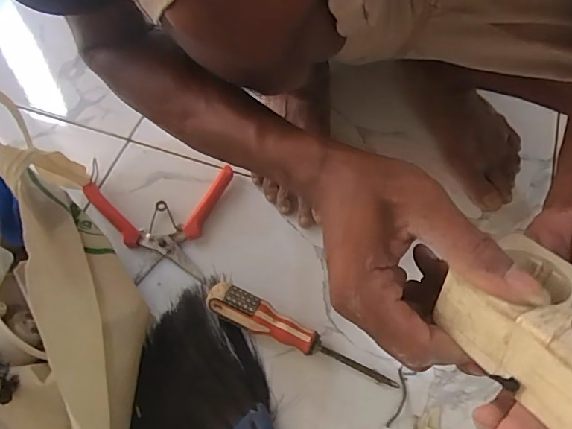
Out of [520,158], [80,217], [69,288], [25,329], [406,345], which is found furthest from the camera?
[520,158]

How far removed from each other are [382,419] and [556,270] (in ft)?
0.85

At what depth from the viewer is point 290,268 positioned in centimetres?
50.1

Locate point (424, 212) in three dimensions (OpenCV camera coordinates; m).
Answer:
(0.067, -0.001, 0.224)

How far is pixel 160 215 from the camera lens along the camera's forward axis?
51.7cm

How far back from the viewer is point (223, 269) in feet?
1.63

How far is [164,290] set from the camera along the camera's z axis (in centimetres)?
48.2

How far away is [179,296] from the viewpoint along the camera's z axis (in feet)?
1.55

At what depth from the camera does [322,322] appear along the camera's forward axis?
1.551 feet

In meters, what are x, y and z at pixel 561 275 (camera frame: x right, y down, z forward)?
(0.133, 0.029, 0.225)

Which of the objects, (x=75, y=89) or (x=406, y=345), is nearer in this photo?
(x=406, y=345)

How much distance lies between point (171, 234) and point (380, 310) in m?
0.33

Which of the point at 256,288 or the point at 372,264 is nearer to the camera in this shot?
the point at 372,264

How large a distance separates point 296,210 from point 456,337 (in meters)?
0.30

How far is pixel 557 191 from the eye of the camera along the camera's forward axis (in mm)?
281

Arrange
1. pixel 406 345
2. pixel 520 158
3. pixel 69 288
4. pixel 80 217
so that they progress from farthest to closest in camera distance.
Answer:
pixel 520 158, pixel 80 217, pixel 69 288, pixel 406 345

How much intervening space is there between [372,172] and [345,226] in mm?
32

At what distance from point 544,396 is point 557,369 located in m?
0.02

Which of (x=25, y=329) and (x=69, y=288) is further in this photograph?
(x=25, y=329)

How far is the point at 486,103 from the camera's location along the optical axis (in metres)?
0.56

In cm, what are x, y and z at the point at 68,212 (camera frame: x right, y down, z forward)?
(-21.0, -0.2, 44.8)

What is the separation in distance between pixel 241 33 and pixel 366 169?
9.4 centimetres

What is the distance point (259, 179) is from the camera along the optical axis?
535 mm
